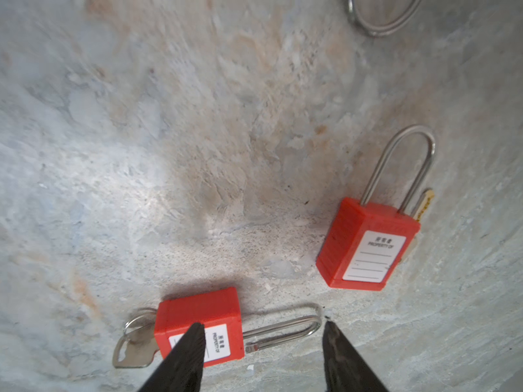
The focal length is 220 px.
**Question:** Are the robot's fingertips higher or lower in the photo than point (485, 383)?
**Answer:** In the photo, the robot's fingertips appear higher than point (485, 383).

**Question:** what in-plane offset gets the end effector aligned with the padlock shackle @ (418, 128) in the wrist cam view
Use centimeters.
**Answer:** That's 8.5 centimetres right and 7.2 centimetres up.

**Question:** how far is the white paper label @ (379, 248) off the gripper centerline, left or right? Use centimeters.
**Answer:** Something like 6.7 centimetres right.

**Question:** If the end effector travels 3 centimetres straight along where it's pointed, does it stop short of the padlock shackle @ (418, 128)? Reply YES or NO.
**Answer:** YES

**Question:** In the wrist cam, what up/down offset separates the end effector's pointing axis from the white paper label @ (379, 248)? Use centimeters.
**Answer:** Shift 1.7 centimetres up to line up.

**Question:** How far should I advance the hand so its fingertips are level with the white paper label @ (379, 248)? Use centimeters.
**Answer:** The white paper label @ (379, 248): 3.6 centimetres.

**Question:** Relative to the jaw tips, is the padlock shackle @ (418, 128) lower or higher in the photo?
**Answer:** The padlock shackle @ (418, 128) is higher in the photo.

